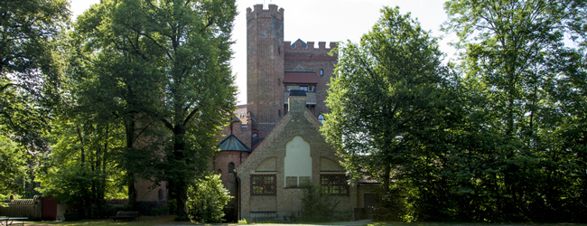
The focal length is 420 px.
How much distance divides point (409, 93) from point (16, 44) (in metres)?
18.8

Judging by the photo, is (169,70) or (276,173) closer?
(169,70)

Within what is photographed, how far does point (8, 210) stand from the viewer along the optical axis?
27750 millimetres

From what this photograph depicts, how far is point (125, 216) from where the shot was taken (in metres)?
21.5

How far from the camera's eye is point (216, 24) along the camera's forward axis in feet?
87.1

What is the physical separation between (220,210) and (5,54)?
12.7 meters

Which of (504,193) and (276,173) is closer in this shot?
(504,193)

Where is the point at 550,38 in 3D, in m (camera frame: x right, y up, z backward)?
(13.39, 3.88, -21.75)

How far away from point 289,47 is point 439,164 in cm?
3410

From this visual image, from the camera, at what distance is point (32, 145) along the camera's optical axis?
19.6m

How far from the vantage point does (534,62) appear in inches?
870

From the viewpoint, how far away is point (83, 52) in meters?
24.1

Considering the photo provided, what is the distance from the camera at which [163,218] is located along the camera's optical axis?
25.0 m

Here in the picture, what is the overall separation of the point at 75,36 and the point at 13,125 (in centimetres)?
697

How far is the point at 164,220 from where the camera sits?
2294cm

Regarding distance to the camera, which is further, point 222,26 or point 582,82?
point 222,26

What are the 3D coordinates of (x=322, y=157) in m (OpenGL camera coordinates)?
(1.97, -3.00, -27.98)

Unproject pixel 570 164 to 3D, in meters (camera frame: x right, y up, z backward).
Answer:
(13.39, -2.51, -20.19)

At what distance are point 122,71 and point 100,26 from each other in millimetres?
3350

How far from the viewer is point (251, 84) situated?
4934 centimetres

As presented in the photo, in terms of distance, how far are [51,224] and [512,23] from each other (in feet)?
86.4
